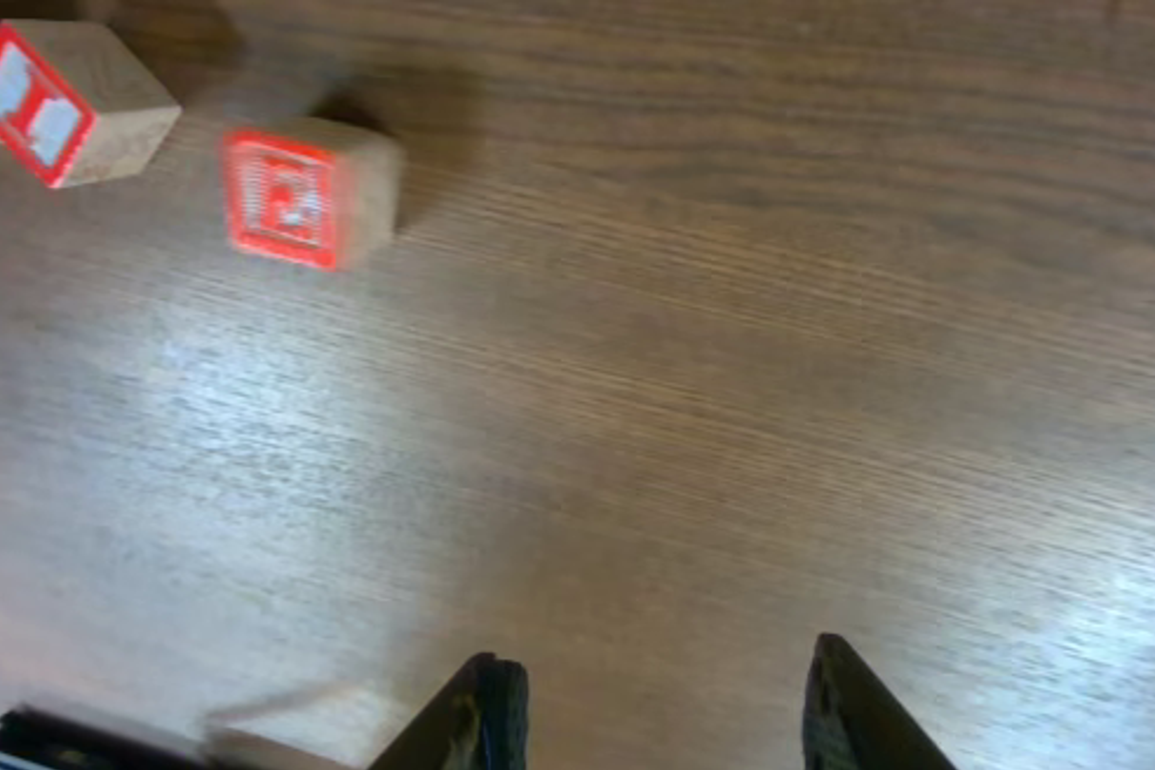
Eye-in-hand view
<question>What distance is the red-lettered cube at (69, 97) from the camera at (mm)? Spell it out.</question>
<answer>One hundred ninety-one millimetres</answer>
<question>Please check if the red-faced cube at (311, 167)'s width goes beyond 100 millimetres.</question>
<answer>No</answer>
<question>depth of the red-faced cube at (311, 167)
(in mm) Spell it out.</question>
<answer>One hundred ninety millimetres</answer>
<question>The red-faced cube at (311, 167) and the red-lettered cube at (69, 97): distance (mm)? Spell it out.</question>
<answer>Sixty-five millimetres</answer>
